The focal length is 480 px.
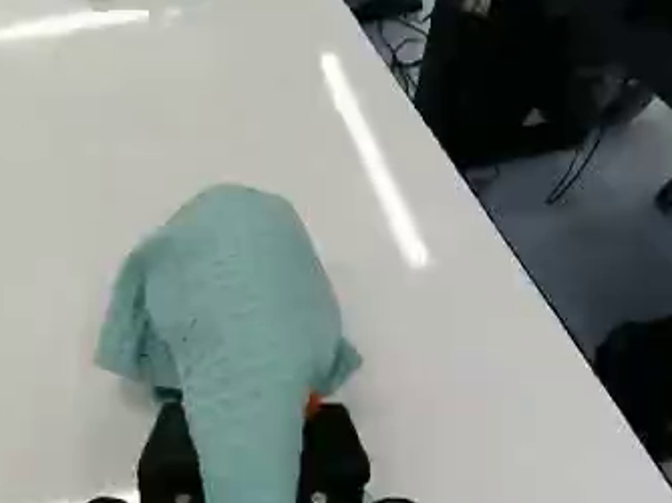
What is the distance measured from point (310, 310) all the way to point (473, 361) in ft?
0.39

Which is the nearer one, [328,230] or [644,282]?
[328,230]

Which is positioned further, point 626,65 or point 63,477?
point 626,65

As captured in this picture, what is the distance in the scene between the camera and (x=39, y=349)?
8.76 inches

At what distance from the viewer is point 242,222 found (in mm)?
167

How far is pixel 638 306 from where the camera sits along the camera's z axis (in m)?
1.25

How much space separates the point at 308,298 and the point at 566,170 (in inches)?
58.89

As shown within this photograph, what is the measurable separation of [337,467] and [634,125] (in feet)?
5.88

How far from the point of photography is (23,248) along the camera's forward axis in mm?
260

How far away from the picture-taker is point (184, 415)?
0.473 feet

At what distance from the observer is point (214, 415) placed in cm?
13.7

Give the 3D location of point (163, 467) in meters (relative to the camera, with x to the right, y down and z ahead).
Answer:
(-0.044, 0.056, 0.115)

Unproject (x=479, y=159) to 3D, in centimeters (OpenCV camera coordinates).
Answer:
(38.9, -24.6, 147.8)

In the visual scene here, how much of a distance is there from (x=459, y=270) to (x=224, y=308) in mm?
169

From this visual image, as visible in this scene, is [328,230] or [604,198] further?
[604,198]

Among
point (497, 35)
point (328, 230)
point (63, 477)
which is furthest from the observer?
point (497, 35)

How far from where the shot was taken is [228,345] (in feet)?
0.48

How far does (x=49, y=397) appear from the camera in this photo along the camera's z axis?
0.683ft

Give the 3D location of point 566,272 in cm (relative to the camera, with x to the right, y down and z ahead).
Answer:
(55.1, 6.1, 129.3)

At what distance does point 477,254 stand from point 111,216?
0.22 meters

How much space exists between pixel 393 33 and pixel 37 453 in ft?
6.23

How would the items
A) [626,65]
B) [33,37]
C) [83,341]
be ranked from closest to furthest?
1. [83,341]
2. [33,37]
3. [626,65]

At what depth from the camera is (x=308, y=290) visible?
0.17 m
